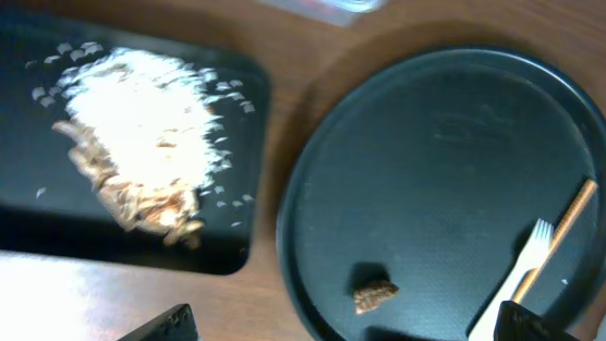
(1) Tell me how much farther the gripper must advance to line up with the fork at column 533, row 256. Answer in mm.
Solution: approximately 249 mm
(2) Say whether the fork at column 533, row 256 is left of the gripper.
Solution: no
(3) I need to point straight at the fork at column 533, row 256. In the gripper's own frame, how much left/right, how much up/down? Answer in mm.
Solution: 204 mm right, 157 mm down
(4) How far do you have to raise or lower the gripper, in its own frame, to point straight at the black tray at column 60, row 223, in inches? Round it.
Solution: 4 in down
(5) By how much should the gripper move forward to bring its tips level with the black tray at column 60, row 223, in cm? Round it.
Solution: approximately 20 cm
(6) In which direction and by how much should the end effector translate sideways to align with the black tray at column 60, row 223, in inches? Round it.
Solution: 10 in left
